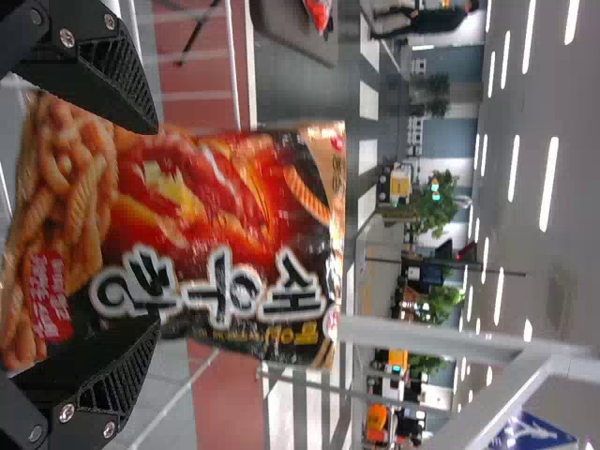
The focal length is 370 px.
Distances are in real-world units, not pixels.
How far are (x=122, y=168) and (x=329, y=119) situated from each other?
4424 mm

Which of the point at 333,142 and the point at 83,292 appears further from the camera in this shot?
the point at 333,142

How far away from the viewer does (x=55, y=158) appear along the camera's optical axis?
0.204 m

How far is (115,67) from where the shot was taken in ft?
0.426

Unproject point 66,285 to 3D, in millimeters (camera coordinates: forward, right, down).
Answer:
(195, -127, 33)

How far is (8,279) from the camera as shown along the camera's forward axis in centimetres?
19.8

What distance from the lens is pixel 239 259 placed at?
0.688 ft

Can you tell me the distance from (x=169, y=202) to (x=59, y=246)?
0.063 meters

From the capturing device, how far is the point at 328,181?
234 mm

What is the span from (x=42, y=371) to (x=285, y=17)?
1.080 metres

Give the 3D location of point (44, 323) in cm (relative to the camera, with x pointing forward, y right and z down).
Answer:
(19.3, -13.7, 5.3)

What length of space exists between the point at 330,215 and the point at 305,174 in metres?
0.029

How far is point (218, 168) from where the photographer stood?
210mm

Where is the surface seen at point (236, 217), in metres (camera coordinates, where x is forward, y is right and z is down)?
(0.210, -0.038, -0.003)

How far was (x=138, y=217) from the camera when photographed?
0.201m

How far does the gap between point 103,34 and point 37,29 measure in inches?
1.05

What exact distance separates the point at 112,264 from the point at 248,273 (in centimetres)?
7.3

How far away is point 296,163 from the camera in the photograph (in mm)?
225

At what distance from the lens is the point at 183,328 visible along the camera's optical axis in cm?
20.8
